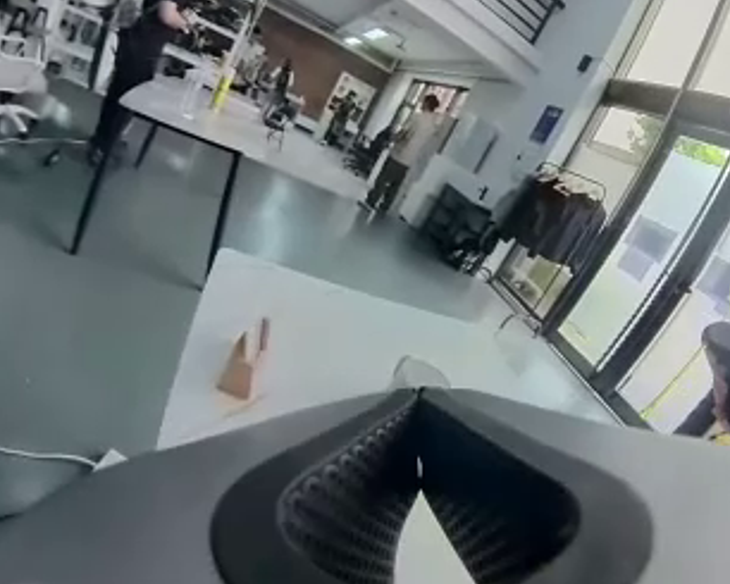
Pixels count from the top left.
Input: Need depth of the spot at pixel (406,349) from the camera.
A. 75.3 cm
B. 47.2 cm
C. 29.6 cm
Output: A
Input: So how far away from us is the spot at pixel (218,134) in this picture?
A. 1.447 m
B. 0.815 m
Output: A
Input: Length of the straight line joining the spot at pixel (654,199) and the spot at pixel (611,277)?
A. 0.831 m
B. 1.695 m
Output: A
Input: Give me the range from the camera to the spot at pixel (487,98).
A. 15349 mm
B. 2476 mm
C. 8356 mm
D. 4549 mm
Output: D
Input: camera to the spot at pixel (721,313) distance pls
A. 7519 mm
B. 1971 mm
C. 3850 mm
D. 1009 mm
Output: B
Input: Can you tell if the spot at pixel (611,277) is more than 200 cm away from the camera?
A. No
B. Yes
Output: B
